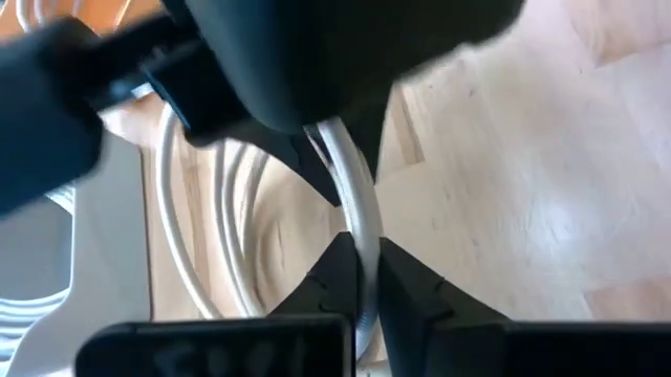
As seen in the photo, which lies farther from the camera: the coil at column 194, row 226 or pixel column 325, row 225?
A: the coil at column 194, row 226 B: pixel column 325, row 225
A: the coil at column 194, row 226
Tell me whether pixel column 33, row 230 is closer to the camera than pixel column 440, row 284.
A: Yes B: No
B: No
From where this photo was taken, how far away is pixel column 243, row 193?
A: 1016 mm B: 109 mm C: 483 mm D: 230 mm
D: 230 mm
Between pixel column 434, row 179 and pixel column 142, row 280, what's closest to the camera?
A: pixel column 434, row 179 B: pixel column 142, row 280
A: pixel column 434, row 179
